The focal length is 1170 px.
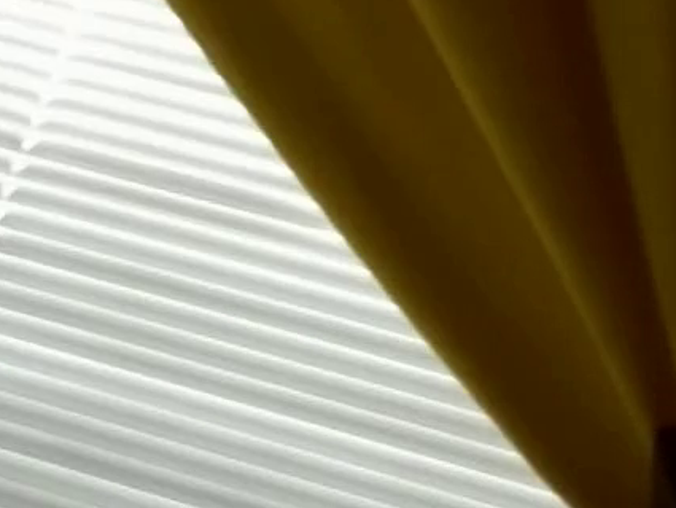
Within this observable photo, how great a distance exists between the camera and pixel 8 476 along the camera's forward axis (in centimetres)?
90.6

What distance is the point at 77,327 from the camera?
0.923 meters

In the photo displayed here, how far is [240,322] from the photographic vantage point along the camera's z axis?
89.0 cm

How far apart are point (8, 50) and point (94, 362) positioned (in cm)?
26.9

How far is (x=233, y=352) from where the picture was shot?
34.87 inches

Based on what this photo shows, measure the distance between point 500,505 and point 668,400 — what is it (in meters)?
0.653

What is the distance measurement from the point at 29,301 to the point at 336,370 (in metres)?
0.249

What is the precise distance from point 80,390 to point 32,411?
4.0 centimetres

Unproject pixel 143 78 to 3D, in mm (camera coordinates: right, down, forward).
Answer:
(-148, -135, 962)

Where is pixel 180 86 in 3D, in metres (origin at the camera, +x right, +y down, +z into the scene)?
(-0.119, -0.129, 0.952)

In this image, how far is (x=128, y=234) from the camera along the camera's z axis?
3.058 feet

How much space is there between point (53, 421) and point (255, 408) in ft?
0.514

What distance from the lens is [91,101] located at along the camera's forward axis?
0.968 meters

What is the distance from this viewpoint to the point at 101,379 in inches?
35.72

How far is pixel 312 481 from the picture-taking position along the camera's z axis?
842 mm

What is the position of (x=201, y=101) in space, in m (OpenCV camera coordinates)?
(-0.103, -0.117, 0.945)

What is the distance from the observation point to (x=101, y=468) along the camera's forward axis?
88.9 centimetres
